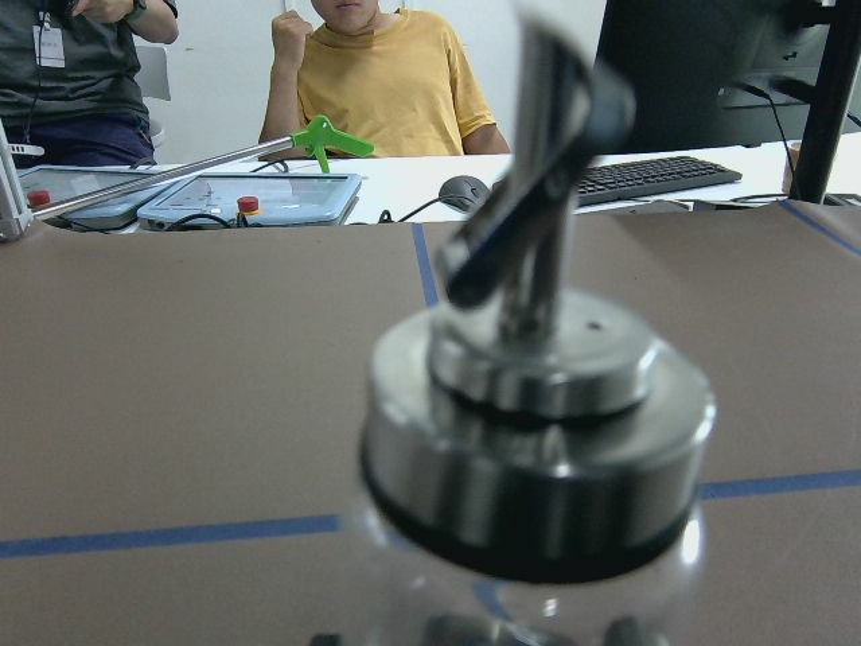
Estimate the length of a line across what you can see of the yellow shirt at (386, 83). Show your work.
Physical span ≈ 43.1 cm
Edges: (298, 86), (475, 80)
Span in the image = sqrt((475 - 298)^2 + (86 - 80)^2) = 177 px
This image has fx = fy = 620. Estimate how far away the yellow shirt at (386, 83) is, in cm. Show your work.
Depth = focal length * physical span / span in the image = 620 * 43.1 / 177 = 151.0 cm
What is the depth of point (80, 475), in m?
0.312
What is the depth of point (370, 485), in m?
0.285
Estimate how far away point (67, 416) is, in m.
0.355
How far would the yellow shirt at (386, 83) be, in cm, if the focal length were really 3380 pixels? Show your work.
Depth = focal length * physical span / span in the image = 3380 * 43.1 / 177 = 823.0 cm
